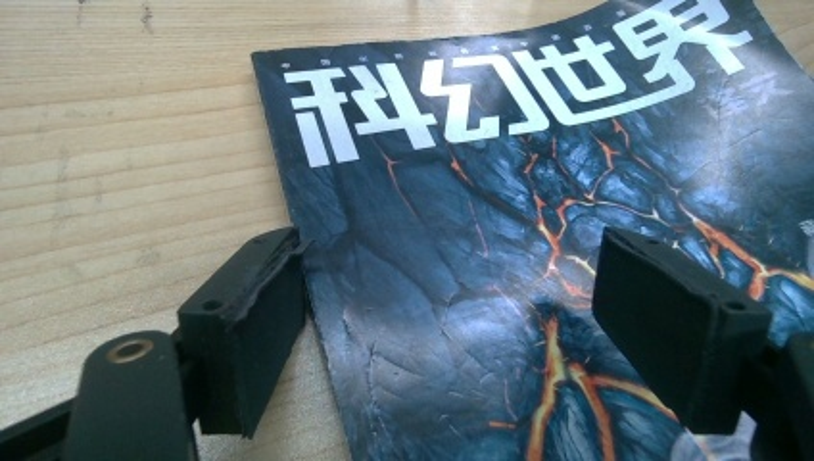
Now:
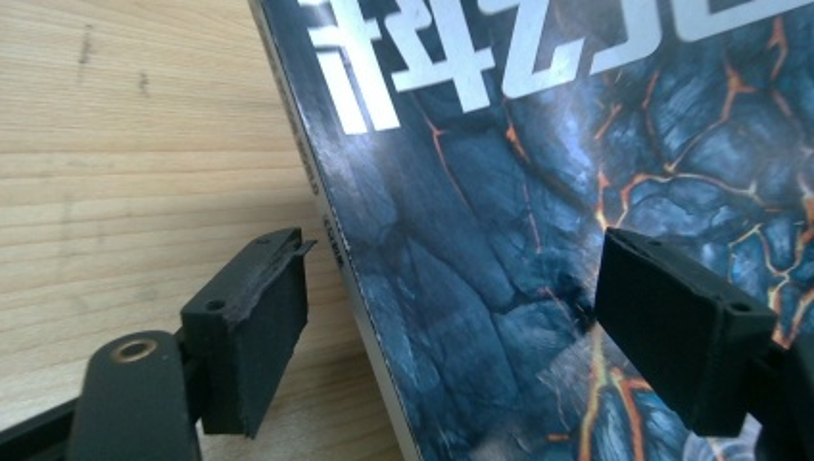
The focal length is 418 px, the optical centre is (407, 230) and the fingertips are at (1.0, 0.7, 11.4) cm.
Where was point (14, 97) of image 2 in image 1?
[11, 47]
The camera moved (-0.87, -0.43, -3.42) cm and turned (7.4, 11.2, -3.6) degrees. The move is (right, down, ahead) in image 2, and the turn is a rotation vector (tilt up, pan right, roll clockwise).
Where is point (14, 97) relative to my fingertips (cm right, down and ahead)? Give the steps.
In image 1: (11, 47)
Lens distortion: small
Without the rotation = (11, 47) rotated by (-7.4, -11.2, 3.6) degrees = (-134, 42)
Disparity in x = -134 - 14 = -148 px
Pixels from centre = -134 - 407 = -541 px
Depth = (focal length * move right - pixels from centre * move ahead) / disparity = (418 * (-0.87) - (-541) * (-3.42)) / (-148) = (-363.66 - 1850.22) / (-148) = -2213.88 / (-148) = 15.0 cm
Right of the camera = (x - centre x) * depth / focal length = (14 - 407) * 15.0 / 418 = -14.1 cm
Down from the camera = (y - centre y) * depth / focal length = (97 - 230) * 15.0 / 418 = -4.8 cm
Offset = (right, down, depth) - fingertips = (-14.1, -4.8, 15.0) - (1.0, 0.7, 11.4) = (-15.1, -5.5, 3.6) cm
Between the fingers? no
